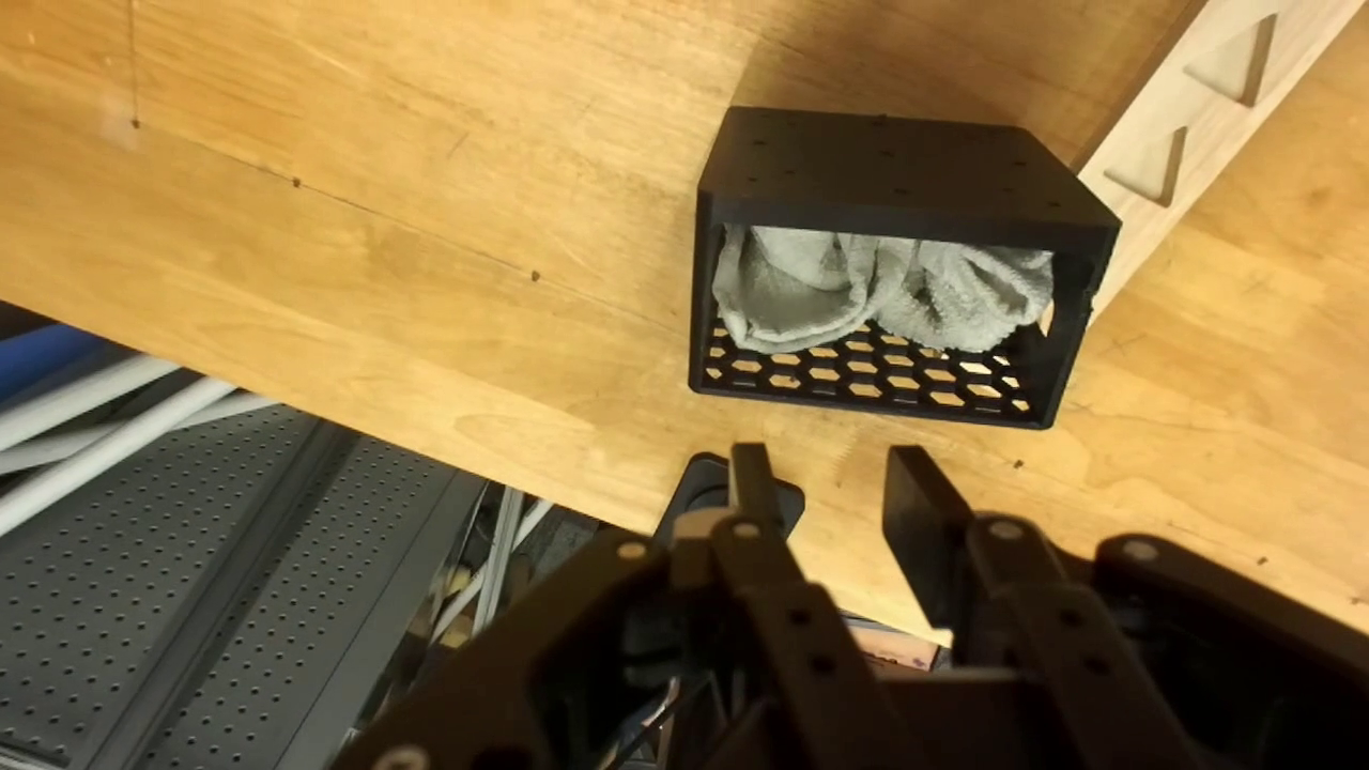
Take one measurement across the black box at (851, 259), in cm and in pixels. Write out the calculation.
True size ≈ 13.0 cm
Endpoints: (695, 244), (1098, 285)
Size in the image = sqrt((1098 - 695)^2 + (285 - 244)^2) = 405 px
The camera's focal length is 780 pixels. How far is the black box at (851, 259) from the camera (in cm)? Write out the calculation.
Depth = focal length * true size / size in the image = 780 * 13.0 / 405 = 25.0 cm
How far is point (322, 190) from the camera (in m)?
0.420
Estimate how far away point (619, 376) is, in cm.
45.6
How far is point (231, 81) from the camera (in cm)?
39.5
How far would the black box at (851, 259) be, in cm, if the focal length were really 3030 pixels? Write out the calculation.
Depth = focal length * true size / size in the image = 3030 * 13.0 / 405 = 97.3 cm
